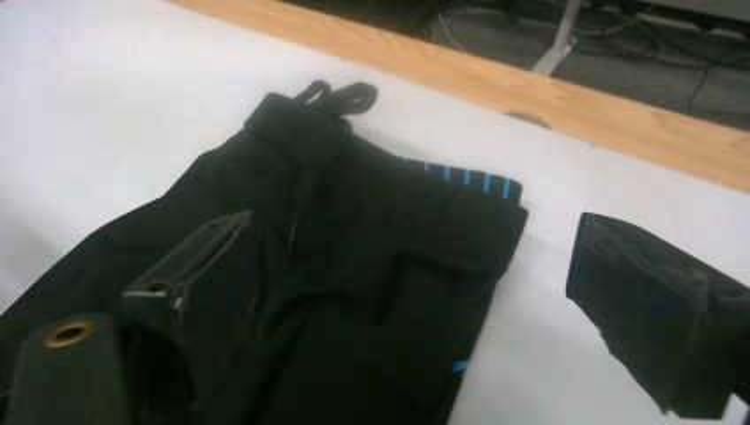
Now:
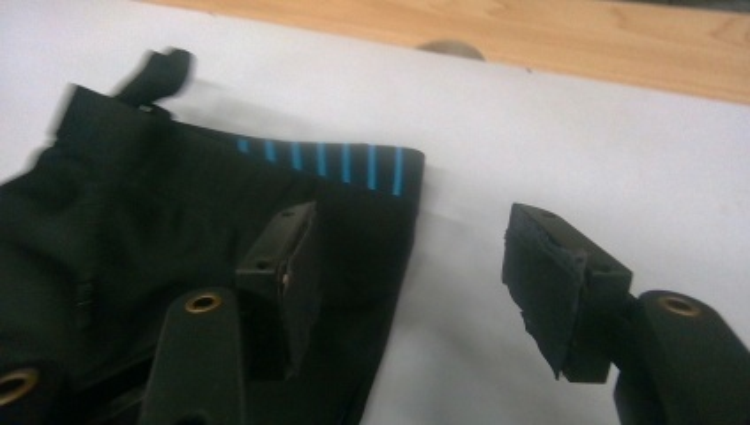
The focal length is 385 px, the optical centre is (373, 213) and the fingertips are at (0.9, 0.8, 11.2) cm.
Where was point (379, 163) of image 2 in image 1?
[491, 187]
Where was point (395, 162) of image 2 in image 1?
[503, 187]
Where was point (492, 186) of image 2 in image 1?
[567, 220]
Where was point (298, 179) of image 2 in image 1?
[446, 183]
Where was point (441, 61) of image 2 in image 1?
[525, 126]
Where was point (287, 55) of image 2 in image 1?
[405, 100]
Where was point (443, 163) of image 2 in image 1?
[529, 198]
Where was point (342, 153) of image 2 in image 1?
[464, 175]
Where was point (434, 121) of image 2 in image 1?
[521, 167]
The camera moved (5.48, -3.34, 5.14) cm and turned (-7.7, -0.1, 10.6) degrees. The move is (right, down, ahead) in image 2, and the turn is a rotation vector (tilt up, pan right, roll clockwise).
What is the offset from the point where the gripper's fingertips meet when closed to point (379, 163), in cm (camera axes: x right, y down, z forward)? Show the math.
Match in image 1: (491, 187)
Lens distortion: small
Without the rotation = (491, 187) rotated by (7.7, 0.1, -10.6) degrees = (483, 112)
Parallax in x = 483 - 379 = 104 px
Pixels from centre = 483 - 373 = 110 px
Depth = (focal length * move right - pixels from centre * move ahead) / parallax = (385 * 5.48 - 110 * 5.14) / 104 = (2109.8 - 565.4) / 104 = 1544.4 / 104 = 14.9 cm
Right of the camera = (x - centre x) * depth / focal length = (379 - 373) * 14.9 / 385 = 0.2 cm
Down from the camera = (y - centre y) * depth / focal length = (163 - 213) * 14.9 / 385 = -1.9 cm
From the fingertips = (right, down, depth) - fingertips = (0.2, -1.9, 14.9) - (0.9, 0.8, 11.2) = (-0.7, -2.7, 3.7) cm
Would closing now pinch that exact spot? no
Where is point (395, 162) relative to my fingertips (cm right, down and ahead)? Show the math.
Match in image 1: (503, 187)
Lens distortion: small
Without the rotation = (503, 187) rotated by (7.7, 0.1, -10.6) degrees = (495, 110)
Parallax in x = 495 - 395 = 100 px
Pixels from centre = 495 - 373 = 122 px
Depth = (focal length * move right - pixels from centre * move ahead) / parallax = (385 * 5.48 - 122 * 5.14) / 100 = (2109.8 - 627.08) / 100 = 1482.72 / 100 = 14.8 cm
Right of the camera = (x - centre x) * depth / focal length = (395 - 373) * 14.8 / 385 = 0.8 cm
Down from the camera = (y - centre y) * depth / focal length = (162 - 213) * 14.8 / 385 = -2.0 cm
From the fingertips = (right, down, depth) - fingertips = (0.8, -2.0, 14.8) - (0.9, 0.8, 11.2) = (-0.1, -2.8, 3.6) cm
Would closing now pinch that exact spot? no
